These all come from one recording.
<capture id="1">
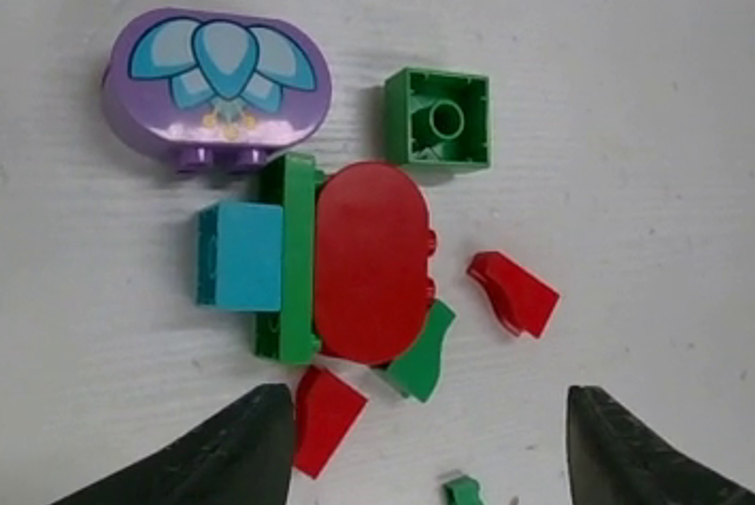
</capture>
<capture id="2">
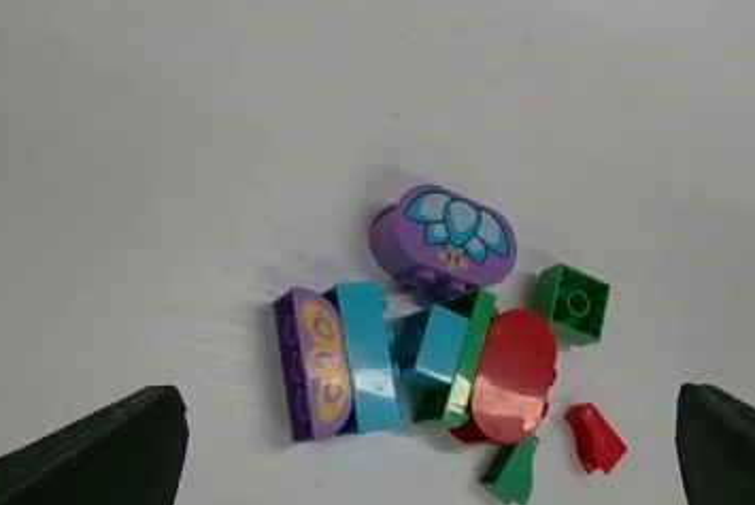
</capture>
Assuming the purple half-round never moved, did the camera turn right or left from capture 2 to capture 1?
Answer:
right
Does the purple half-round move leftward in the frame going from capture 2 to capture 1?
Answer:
yes
